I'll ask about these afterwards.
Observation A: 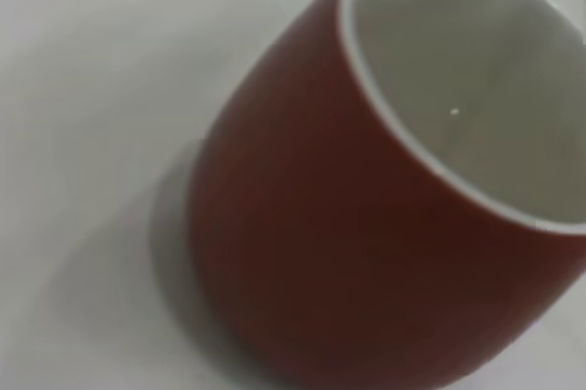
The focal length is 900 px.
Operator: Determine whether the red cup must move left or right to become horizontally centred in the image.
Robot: left
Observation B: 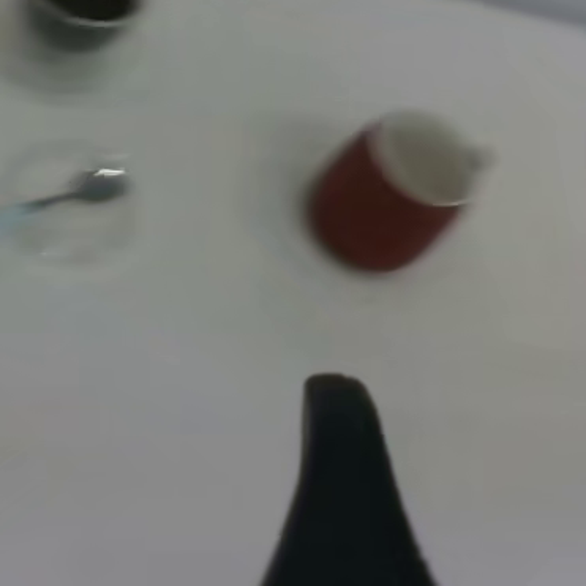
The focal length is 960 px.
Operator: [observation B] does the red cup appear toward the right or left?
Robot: right
